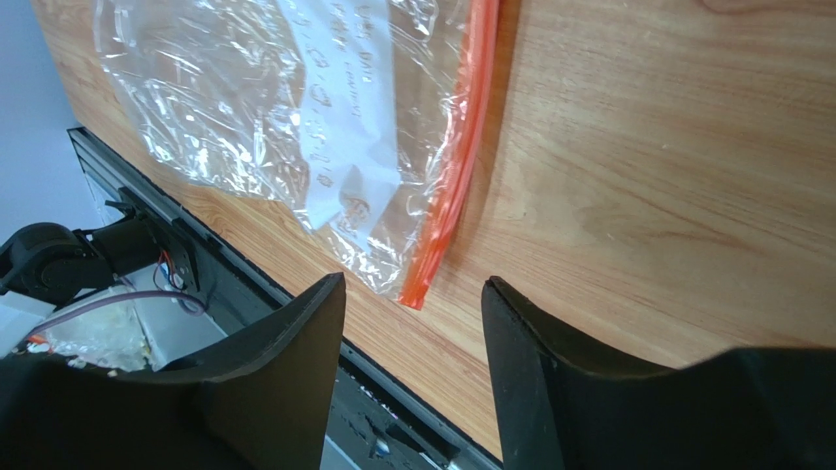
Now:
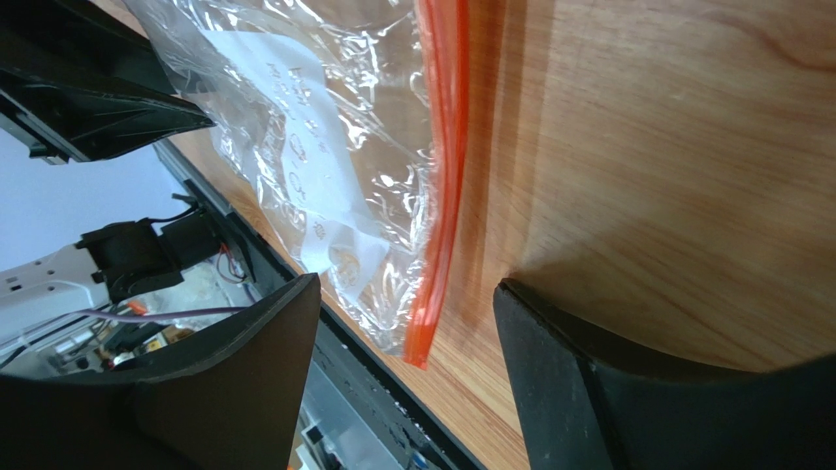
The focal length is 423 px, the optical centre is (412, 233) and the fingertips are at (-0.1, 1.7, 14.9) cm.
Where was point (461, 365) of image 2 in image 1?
[442, 315]
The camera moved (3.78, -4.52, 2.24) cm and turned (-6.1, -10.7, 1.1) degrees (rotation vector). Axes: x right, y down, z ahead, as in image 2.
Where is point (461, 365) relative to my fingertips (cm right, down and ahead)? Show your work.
In image 1: (442, 315)
Lens distortion: small
With the camera's turn undone = (442, 315) rotated by (6.1, 10.7, -1.1) degrees = (524, 269)
Disparity in y = 269 - 365 = -96 px
Pixels from centre = 269 - 233 = 36 px
Depth = (focal length · move down - pixels from centre · move ahead) / disparity = (423 · (-4.52) - 36 · 2.24) / (-96) = (-1911.96 - 80.64) / (-96) = -1992.6 / (-96) = 20.8 cm
Right of the camera = (x - centre x) · depth / focal length = (461 - 412) · 20.8 / 423 = 2.4 cm
Down from the camera = (y - centre y) · depth / focal length = (365 - 233) · 20.8 / 423 = 6.5 cm
From the fingertips = (right, down, depth) - fingertips = (2.4, 6.5, 20.8) - (-0.1, 1.7, 14.9) = (2.5, 4.8, 5.9) cm
If I closed now, would that point be between the fingertips? no
